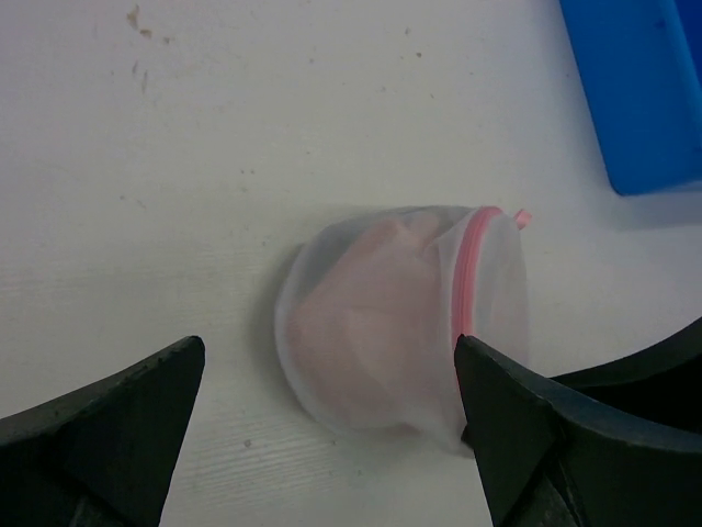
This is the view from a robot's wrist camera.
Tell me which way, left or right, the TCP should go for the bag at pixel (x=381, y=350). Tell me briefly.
Right, judging by the image.
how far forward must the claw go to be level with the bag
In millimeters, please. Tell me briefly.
The bag: 59mm.
